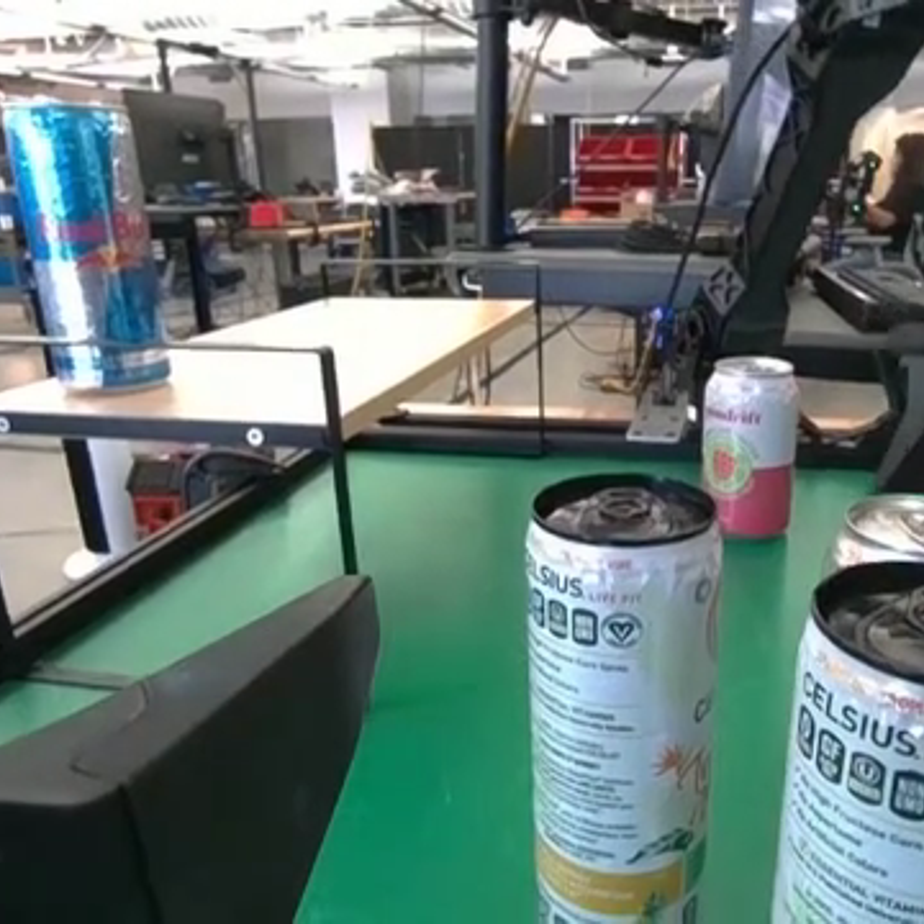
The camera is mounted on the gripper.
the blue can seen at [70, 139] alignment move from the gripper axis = left 25 cm, up 7 cm
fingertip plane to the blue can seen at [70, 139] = 31 cm
